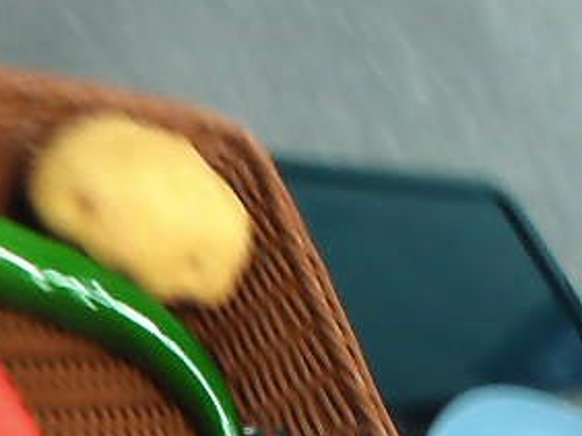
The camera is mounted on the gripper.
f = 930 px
If the image were rotated a full 360 degrees, which side would the yellow-brown potato be on, left or right? Left
Of left or right, which half of the picture lacks the yellow-brown potato? Right
